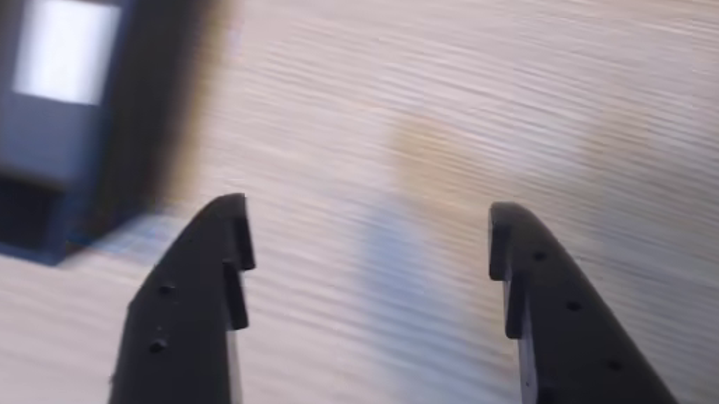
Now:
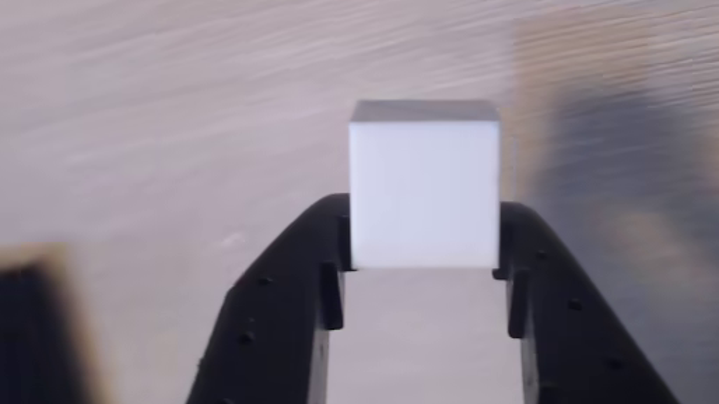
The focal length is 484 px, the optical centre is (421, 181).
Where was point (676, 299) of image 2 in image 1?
out of view
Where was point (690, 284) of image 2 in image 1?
out of view
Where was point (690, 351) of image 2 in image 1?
out of view
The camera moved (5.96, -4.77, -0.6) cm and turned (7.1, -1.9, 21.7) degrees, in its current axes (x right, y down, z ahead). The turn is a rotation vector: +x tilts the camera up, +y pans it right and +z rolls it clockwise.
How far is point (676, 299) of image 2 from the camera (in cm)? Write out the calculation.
Match in image 1: out of view, so can't triangulate
Estimated depth ~ 15.2 cm
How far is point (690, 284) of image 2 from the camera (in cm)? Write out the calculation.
Match in image 1: out of view, so can't triangulate
Estimated depth ~ 15.1 cm
